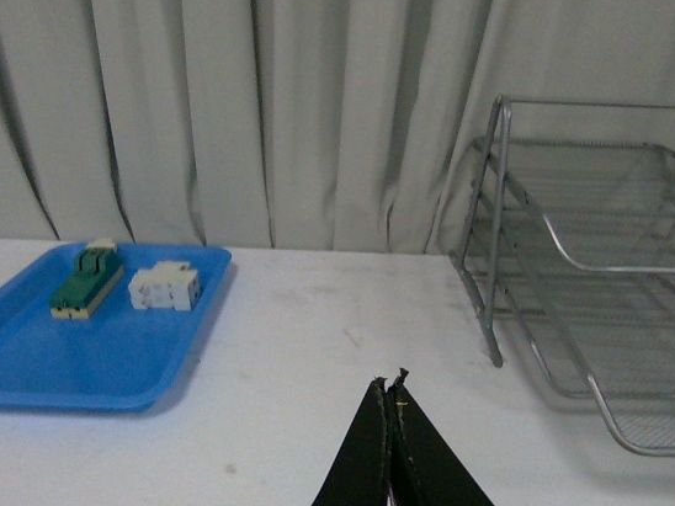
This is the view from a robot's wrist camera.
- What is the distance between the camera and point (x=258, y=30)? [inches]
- 24.6 in.
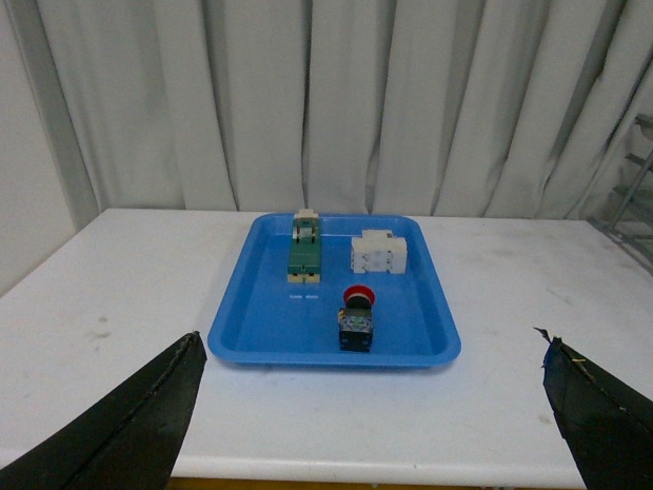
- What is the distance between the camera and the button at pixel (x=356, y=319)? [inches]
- 17.9 in.
